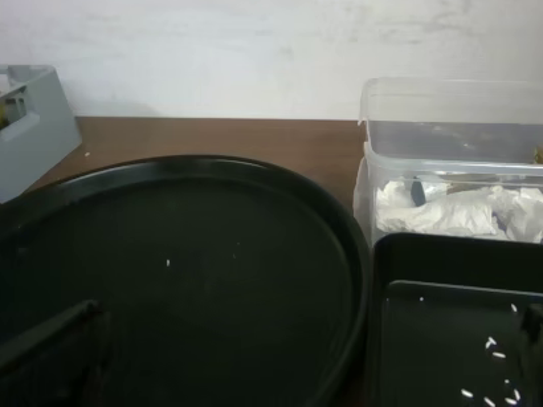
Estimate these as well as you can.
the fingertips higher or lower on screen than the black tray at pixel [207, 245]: Lower
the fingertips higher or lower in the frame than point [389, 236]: Lower
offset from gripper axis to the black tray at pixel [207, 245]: Left: 9 cm, down: 15 cm
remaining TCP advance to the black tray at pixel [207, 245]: 24 cm
